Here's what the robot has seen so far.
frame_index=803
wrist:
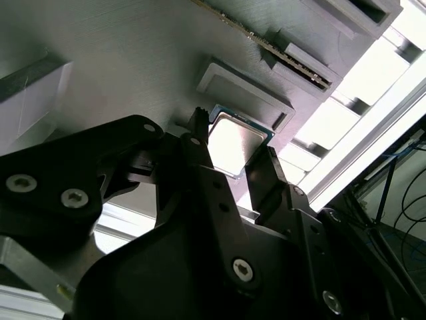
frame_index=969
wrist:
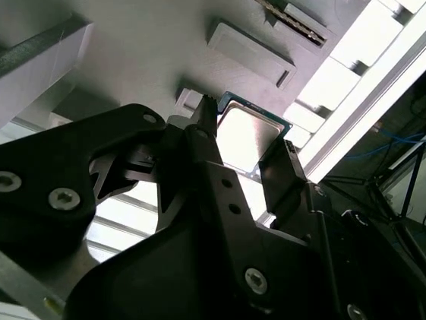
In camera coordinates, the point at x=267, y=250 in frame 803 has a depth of 8.3 cm.
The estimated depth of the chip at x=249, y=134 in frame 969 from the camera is 15.7 cm.
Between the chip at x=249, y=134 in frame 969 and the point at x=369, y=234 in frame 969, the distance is 7.5 cm.
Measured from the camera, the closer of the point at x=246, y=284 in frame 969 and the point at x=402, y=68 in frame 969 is the point at x=246, y=284 in frame 969.
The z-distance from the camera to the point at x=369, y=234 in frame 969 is 10.6 cm.
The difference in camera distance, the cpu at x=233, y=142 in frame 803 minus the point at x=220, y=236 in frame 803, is 9.0 cm.
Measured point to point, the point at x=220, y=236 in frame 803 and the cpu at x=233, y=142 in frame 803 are 9.5 cm apart.
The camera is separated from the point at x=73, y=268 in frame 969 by 6.7 cm.
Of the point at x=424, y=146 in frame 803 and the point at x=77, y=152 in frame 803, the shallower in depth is the point at x=77, y=152 in frame 803.
